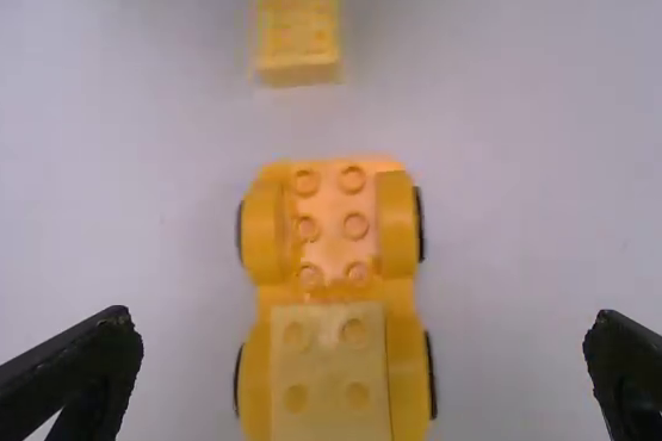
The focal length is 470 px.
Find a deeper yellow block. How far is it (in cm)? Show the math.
Location: (298, 42)
Opposite edges: (256, 35), (338, 32)
Apparent span = sqrt((338 - 256)**2 + (35 - 32)**2) = 82 px
Actual span ~ 3.1 cm
Distance from the camera = focal length * actual span / apparent span = 470 * 3.1 / 82 = 17.8 cm
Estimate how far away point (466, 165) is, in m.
0.18
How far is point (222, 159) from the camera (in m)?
0.19
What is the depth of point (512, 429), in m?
0.15
